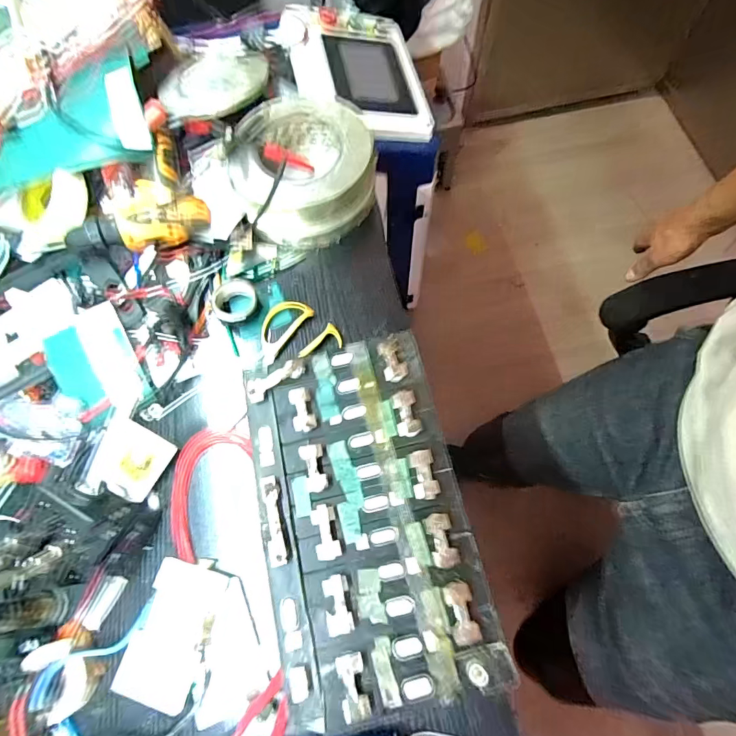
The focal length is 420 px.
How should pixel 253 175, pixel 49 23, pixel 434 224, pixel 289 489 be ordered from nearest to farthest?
pixel 289 489, pixel 253 175, pixel 49 23, pixel 434 224

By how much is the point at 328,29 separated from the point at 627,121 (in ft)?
4.48

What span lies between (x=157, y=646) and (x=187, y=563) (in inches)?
2.98

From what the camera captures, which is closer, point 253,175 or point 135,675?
point 135,675

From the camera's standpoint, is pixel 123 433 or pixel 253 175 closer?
pixel 123 433

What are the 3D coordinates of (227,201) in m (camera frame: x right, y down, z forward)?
(-0.196, -0.233, 0.593)

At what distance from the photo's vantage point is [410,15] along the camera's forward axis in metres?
1.00

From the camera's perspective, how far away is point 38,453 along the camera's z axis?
48.8 centimetres

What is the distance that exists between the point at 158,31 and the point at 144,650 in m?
0.84

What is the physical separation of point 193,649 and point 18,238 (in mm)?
608

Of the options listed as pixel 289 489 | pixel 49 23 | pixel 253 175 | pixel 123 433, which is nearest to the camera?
pixel 289 489

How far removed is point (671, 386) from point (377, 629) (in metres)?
0.39

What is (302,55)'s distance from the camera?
764 mm

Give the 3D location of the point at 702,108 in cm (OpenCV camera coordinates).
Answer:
(124.9, -96.9, 158.6)

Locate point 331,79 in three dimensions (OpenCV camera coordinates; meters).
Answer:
(-0.065, -0.509, 0.747)

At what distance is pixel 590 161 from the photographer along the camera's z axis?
5.176 ft

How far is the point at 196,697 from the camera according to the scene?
0.41m

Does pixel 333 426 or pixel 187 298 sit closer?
pixel 333 426

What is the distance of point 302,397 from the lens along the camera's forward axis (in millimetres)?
406

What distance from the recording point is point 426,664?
13.03 inches

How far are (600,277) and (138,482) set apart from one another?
4.723ft

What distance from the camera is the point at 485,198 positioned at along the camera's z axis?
1506 millimetres

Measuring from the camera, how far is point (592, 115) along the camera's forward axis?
1630 mm
